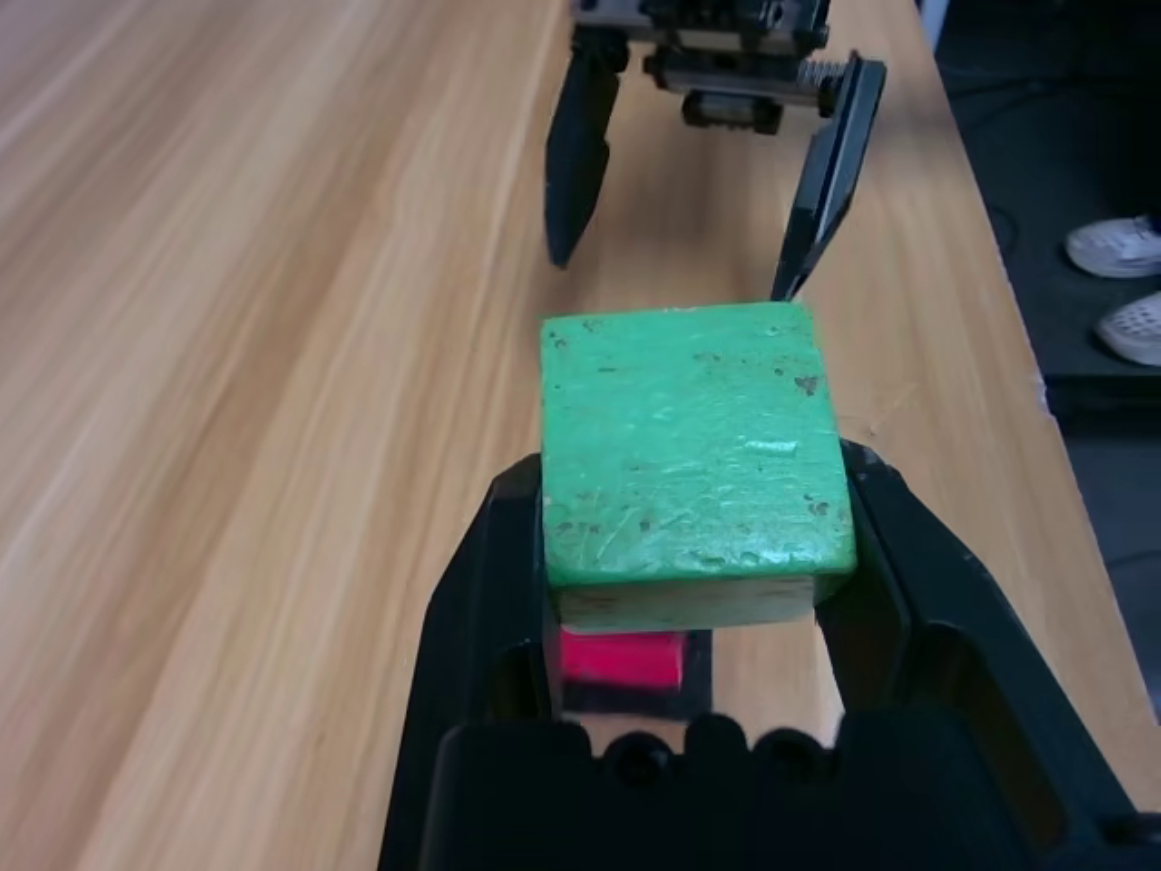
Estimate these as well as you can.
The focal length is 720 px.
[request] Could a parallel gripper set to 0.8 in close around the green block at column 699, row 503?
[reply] No
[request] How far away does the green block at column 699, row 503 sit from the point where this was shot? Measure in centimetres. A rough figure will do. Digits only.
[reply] 10
